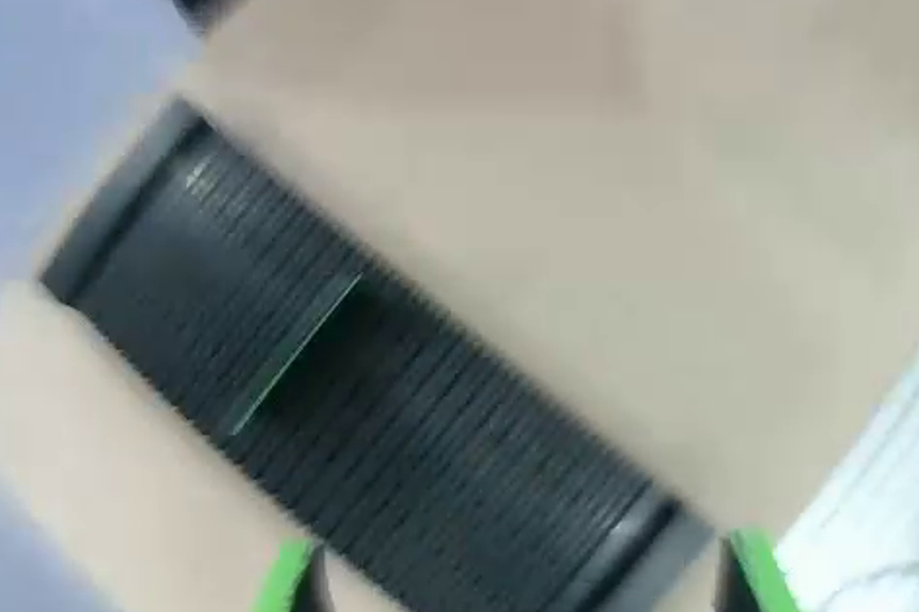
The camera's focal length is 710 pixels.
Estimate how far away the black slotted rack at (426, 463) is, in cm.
47.9
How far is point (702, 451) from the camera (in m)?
0.484
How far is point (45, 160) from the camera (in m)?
1.290
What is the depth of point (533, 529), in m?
0.452
